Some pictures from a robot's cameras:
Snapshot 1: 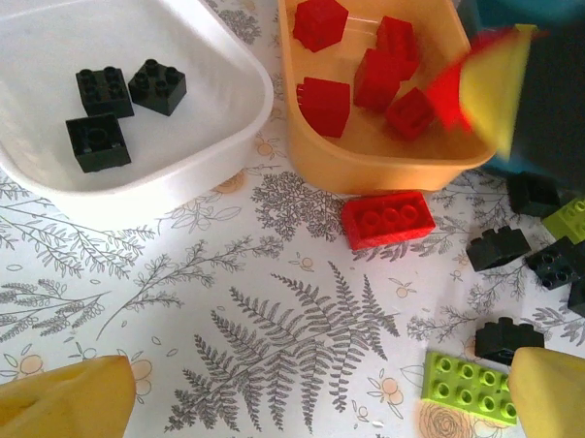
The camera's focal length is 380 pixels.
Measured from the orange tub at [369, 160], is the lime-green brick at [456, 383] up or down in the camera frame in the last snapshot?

down

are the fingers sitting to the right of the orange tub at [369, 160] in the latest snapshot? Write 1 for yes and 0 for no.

0

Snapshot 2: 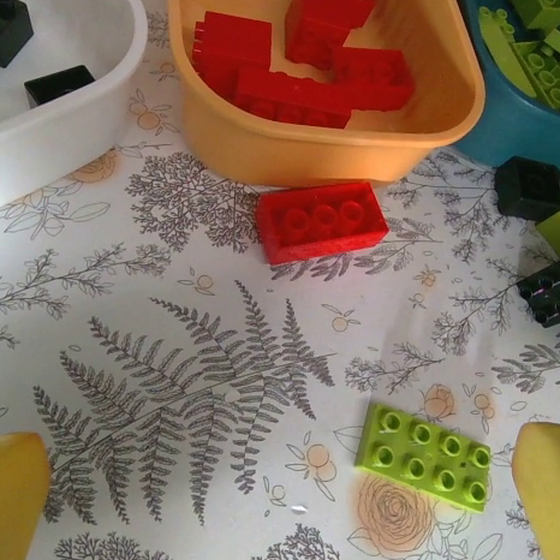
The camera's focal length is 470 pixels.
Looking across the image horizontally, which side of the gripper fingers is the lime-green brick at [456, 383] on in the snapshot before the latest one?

right

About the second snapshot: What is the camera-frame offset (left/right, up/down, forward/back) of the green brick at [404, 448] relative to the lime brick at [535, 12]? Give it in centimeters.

14.8 centimetres to the left, then 29.3 centimetres down, then 15.0 centimetres back

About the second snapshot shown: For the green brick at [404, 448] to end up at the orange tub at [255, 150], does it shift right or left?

left

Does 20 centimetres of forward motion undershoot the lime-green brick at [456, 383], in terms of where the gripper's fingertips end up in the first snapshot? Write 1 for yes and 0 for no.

0

